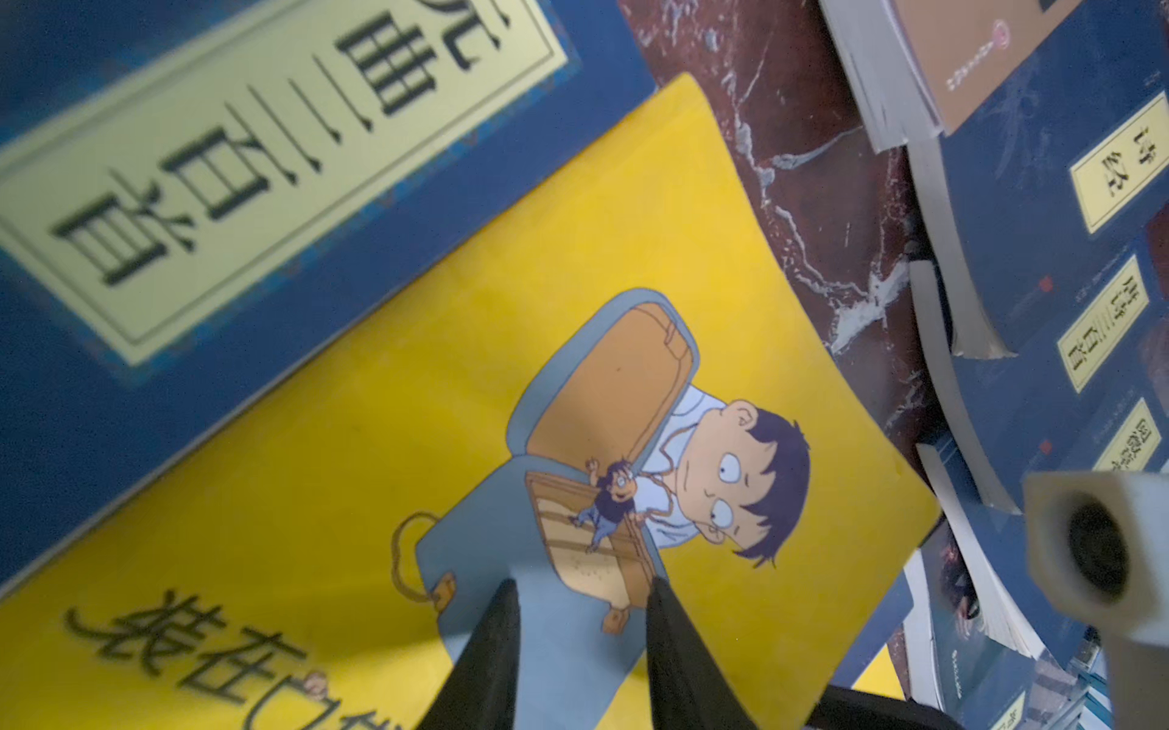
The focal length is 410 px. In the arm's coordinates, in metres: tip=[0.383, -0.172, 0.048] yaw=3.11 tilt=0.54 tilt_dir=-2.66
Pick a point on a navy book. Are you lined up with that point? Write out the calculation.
Navy book: at (1057, 158)
Going straight down, the gripper lands at: (574, 581)
Gap right in the picture ≈ 0.229 m
Gap up in the picture ≈ 0.111 m
Picture right, in the arm's axes = (cos(yaw), sin(yaw)) = (cos(3.11), sin(3.11)) = (-1.000, 0.032)
Picture up, in the arm's axes = (-sin(yaw), cos(yaw)) = (-0.032, -1.000)
Move = gap right × picture right + gap up × picture up = 0.229 × (-1.000, 0.032) + 0.111 × (-0.032, -1.000) = (-0.233, -0.104) m
Goal = tip + move = (0.383, -0.172) + (-0.233, -0.104) = (0.150, -0.276) m
Length of the move = √((-0.233)² + (-0.104)²) = 0.255 m
Lined up (within 0.02 m)? 0.255 ≥ 0.02, so no
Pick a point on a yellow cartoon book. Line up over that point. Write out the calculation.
Yellow cartoon book: at (590, 419)
Going straight down, the gripper lands at: (574, 581)
Gap right in the picture ≈ 0.007 m
Gap up in the picture ≈ 0.035 m
Picture right, in the arm's axes = (cos(yaw), sin(yaw)) = (cos(3.11), sin(3.11)) = (-1.000, 0.032)
Picture up, in the arm's axes = (-sin(yaw), cos(yaw)) = (-0.032, -1.000)
Move = gap right × picture right + gap up × picture up = 0.007 × (-1.000, 0.032) + 0.035 × (-0.032, -1.000) = (-0.008, -0.035) m
Goal = tip + move = (0.383, -0.172) + (-0.008, -0.035) = (0.375, -0.207) m
Length of the move = √((-0.008)² + (-0.035)²) = 0.036 m
Lined up before the move (within 0.02 m)? 0.036 ≥ 0.02, so no
